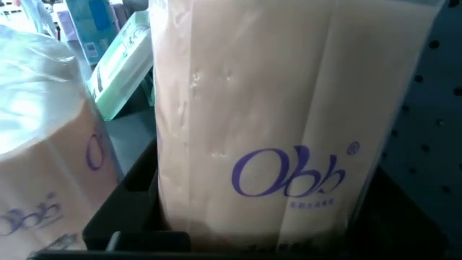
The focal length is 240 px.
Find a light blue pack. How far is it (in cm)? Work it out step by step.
Location: (90, 11)
Edge pixels: (76, 33), (113, 19)
Size in pixels = √((113 − 76)² + (33 − 19)²) = 40 px
Real size ≈ 9.8 cm
Depth = focal length × real size / size in pixels = 240 × 9.8 / 40 = 58.8 cm
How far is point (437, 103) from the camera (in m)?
0.200
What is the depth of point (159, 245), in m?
0.064
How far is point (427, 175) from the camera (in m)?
0.212
